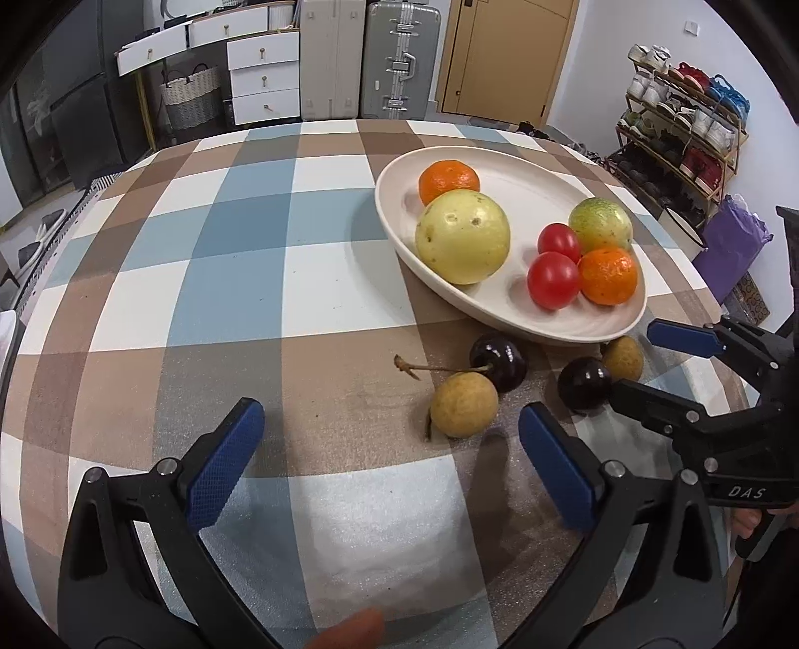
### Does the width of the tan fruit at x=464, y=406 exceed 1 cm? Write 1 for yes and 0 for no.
1

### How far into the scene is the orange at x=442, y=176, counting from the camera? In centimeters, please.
~20.8 cm.

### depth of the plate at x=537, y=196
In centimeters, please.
~27.3 cm.

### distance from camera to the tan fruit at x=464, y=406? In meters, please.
~0.118 m.

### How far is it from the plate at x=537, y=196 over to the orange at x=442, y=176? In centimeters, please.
~13.0 cm.

